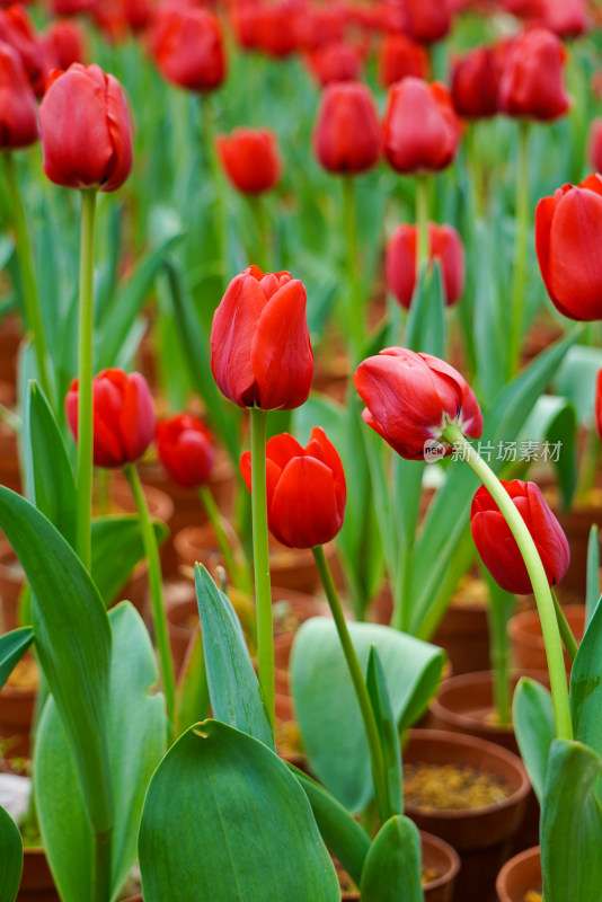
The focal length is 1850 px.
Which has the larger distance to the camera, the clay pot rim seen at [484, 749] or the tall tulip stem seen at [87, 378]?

The clay pot rim.

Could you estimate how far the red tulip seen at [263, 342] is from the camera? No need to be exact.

Approx. 74 cm.

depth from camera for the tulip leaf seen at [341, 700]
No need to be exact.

Approx. 98 cm.

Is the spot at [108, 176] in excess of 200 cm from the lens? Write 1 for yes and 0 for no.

0

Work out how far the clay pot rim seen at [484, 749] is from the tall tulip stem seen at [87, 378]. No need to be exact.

Approx. 43 cm.

